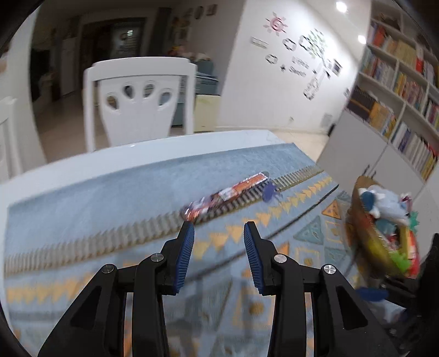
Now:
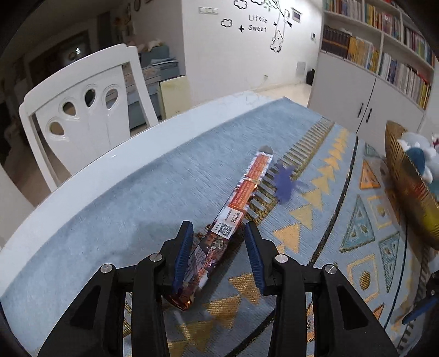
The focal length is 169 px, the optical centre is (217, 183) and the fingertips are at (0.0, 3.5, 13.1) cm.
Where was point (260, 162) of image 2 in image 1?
[258, 177]
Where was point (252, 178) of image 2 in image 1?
[249, 182]
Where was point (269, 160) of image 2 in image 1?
[264, 179]
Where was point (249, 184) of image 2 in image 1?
[246, 184]
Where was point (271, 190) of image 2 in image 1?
[260, 192]
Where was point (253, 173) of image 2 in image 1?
[251, 180]
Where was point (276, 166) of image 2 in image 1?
[268, 182]
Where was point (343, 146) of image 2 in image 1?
[322, 186]
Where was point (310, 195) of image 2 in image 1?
[283, 203]
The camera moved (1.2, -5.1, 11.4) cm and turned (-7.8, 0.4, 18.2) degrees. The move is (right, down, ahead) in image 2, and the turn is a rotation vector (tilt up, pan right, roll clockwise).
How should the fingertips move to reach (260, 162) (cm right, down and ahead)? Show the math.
Same point in image 1: (258, 177)
Lens distortion: too large to triangulate
Depth by eye ~ 15.8 cm
Right of the camera = (x - centre x) * depth / focal length = (260 - 217) * 15.8 / 169 = 4.0 cm
Down from the camera = (y - centre y) * depth / focal length = (162 - 183) * 15.8 / 169 = -2.0 cm
Offset = (right, down, depth) - fingertips = (4.0, -2.0, 15.8) - (0.0, 3.5, 13.1) = (4.0, -5.5, 2.7) cm
Between the fingers? no
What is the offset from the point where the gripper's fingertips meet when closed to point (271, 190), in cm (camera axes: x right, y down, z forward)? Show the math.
Same point in image 1: (260, 192)
Lens distortion: small
Corrected for the turn = (260, 192) rotated by (7.8, -0.4, -18.2) degrees = (256, 156)
Disparity in y = 156 - 190 = -34 px
Pixels from centre = 156 - 183 = -27 px
Depth = (focal length * move down - pixels from centre * move ahead) / disparity = (169 * (-5.1) - (-27) * 11.4) / (-34) = (-861.9 - (-307.8)) / (-34) = -554.1 / (-34) = 16.3 cm
Right of the camera ~ 5.4 cm
Down from the camera ~ 0.8 cm
Offset = (right, down, depth) - fingertips = (5.4, 0.8, 16.3) - (0.0, 3.5, 13.1) = (5.4, -2.7, 3.2) cm
Between the fingers? no
